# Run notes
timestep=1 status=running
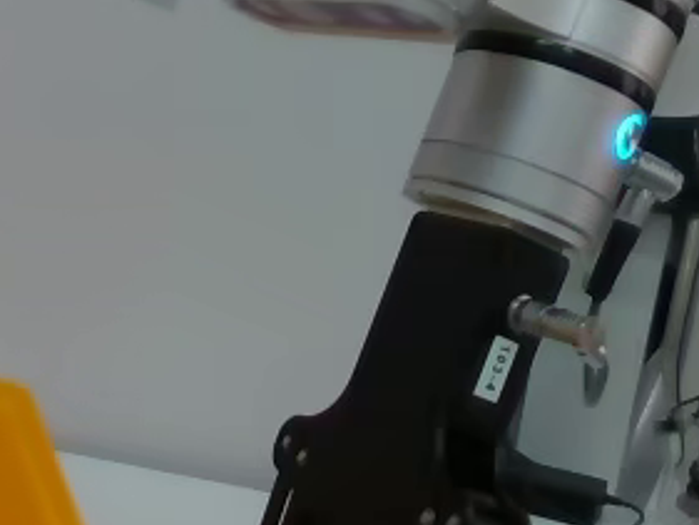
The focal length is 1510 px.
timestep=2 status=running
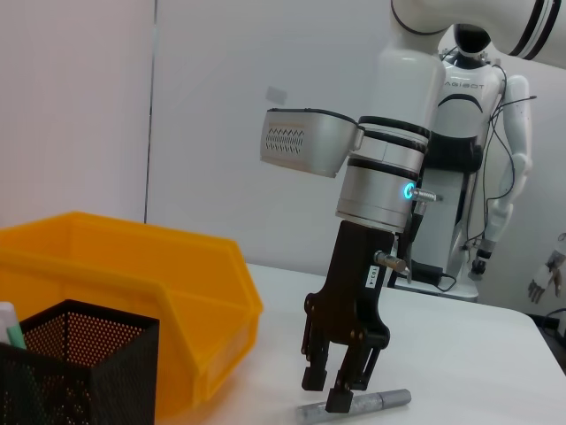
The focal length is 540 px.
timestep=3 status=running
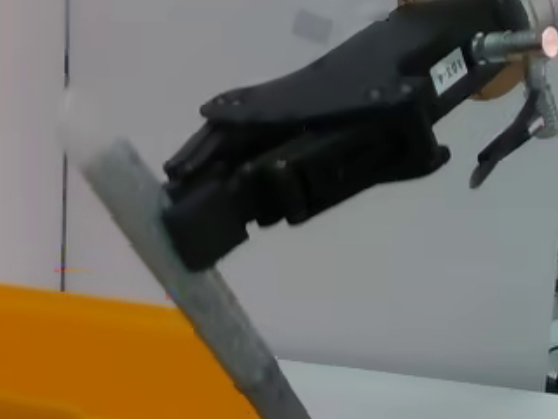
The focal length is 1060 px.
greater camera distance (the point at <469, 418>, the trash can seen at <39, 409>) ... the point at <469, 418>
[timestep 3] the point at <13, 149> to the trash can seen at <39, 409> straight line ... 0.4 metres
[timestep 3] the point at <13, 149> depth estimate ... 0.8 metres
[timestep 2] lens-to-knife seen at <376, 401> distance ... 0.5 metres
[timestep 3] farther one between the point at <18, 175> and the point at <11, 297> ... the point at <18, 175>
